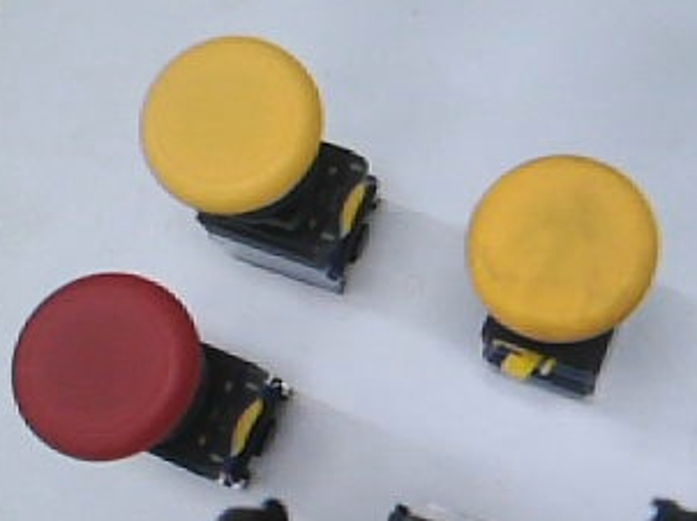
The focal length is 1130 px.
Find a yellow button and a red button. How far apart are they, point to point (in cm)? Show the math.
Yellow button: pixel (229, 118), depth ≈ 23.6 cm
Red button: pixel (107, 356), depth ≈ 22.8 cm
Gap in the image plane ≈ 5.4 cm
Depth gap = 23.6 - 22.8 = 0.8 cm
Distance = √(gap in the image plane² + depth gap²) = √(5.4² + 0.8²) = 5.5 cm
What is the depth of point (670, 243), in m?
0.30
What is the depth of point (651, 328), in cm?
29.5
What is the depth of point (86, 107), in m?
0.32
